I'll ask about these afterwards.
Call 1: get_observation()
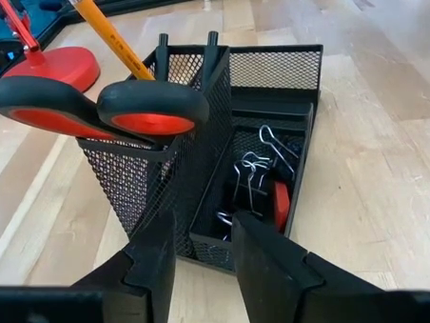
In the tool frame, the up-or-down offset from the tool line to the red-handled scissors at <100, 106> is 4.3 cm up.
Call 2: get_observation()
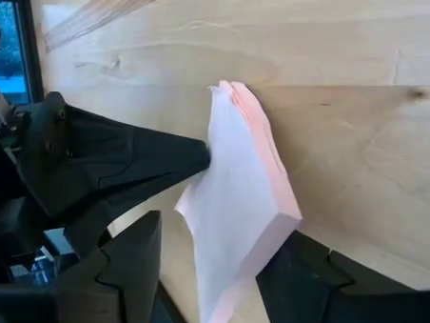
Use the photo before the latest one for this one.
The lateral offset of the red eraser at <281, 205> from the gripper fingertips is 5.8 cm right.
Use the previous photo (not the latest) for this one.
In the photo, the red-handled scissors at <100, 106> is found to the left of the gripper.
